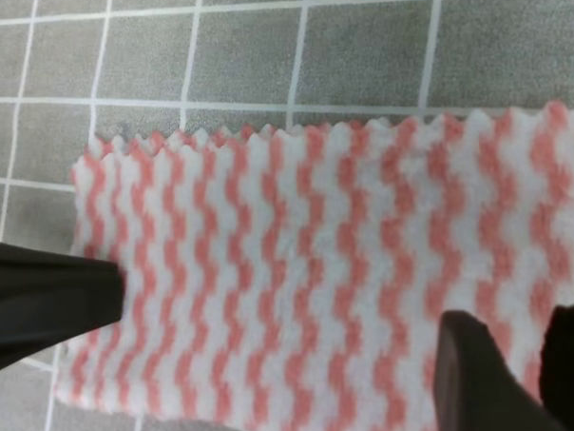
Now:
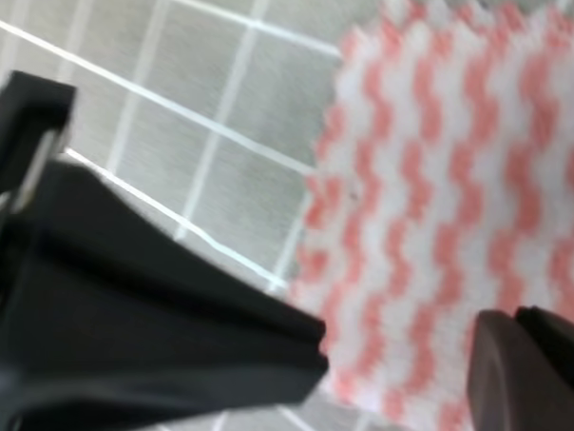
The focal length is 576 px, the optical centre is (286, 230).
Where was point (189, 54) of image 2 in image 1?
out of view
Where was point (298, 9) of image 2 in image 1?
[39, 164]
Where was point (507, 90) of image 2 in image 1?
[165, 186]
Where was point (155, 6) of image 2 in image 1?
out of view
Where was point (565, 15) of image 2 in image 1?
[186, 134]
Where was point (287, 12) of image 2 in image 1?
[32, 168]
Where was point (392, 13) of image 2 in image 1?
[94, 154]
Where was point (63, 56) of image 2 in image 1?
out of view
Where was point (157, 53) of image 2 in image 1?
out of view
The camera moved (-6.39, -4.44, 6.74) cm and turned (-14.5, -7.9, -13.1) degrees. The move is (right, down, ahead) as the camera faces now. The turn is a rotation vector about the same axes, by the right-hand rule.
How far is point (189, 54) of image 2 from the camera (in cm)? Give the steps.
Same point in image 1: out of view, so can't triangulate
Depth by eye ~ 22.1 cm
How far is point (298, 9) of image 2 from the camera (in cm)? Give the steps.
Same point in image 1: (39, 164)
Lens distortion: small
Without the rotation = (39, 164) rotated by (14.5, 7.9, 13.1) degrees = (152, -32)
Disparity in x = 152 - 298 = -146 px
Pixels from centre = 152 - 286 = -134 px
Depth = (focal length * move right - pixels from centre * move ahead) / disparity = (576 * (-6.39) - (-134) * 6.74) / (-146) = (-3680.64 - (-903.16)) / (-146) = -2777.48 / (-146) = 19.0 cm
